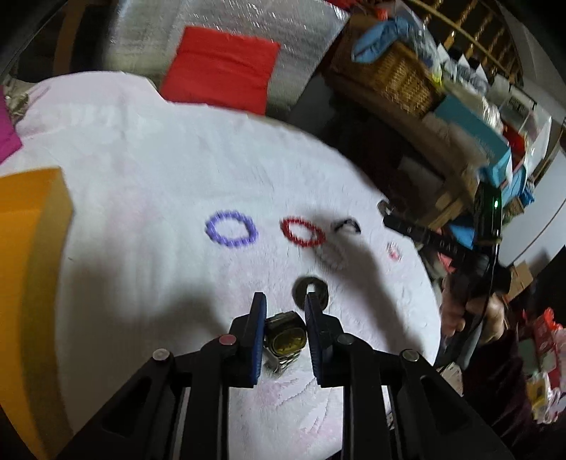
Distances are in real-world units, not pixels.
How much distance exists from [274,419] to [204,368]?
0.15 meters

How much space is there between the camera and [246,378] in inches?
2.57

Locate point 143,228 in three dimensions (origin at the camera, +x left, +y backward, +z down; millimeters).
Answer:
(157, -208, -16)

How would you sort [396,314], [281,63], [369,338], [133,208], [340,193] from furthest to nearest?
[281,63], [340,193], [396,314], [369,338], [133,208]

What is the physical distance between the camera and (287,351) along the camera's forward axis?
0.369ft

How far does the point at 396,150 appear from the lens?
0.81 metres

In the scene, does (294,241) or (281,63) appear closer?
(294,241)

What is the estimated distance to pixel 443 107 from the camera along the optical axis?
48.8 cm

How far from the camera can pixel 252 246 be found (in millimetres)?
261

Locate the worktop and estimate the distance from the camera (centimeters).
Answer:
(142, 170), 25.7 centimeters

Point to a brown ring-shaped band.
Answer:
[310,288]

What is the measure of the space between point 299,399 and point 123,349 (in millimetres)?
170

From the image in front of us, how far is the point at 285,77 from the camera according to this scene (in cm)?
78.2

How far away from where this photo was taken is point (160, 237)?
0.21 meters

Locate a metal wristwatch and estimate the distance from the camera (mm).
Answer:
[285,338], 113 mm

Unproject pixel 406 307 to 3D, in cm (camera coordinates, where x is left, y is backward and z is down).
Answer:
(-22.0, -32.7, 11.4)

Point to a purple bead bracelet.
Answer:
[232, 231]

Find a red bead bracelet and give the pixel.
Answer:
[302,231]

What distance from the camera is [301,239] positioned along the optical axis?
0.977ft

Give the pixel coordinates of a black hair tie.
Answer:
(348, 222)

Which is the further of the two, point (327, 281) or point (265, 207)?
point (265, 207)

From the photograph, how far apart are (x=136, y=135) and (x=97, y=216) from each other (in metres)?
0.21

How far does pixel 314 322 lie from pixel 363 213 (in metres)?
0.41
